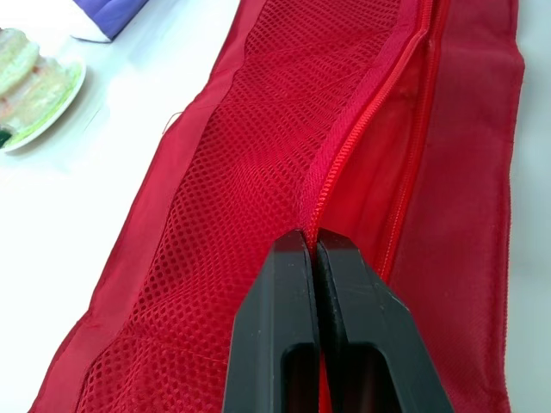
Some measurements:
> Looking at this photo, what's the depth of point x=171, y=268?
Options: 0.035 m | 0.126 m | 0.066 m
0.126 m
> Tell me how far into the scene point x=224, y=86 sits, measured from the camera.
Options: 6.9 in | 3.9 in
6.9 in
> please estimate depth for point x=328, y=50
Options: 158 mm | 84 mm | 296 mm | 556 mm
158 mm
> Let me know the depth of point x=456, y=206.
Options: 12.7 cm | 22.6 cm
12.7 cm
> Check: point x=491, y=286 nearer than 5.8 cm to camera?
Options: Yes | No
No
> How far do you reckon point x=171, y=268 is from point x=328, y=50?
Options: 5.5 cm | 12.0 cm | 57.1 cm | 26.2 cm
12.0 cm
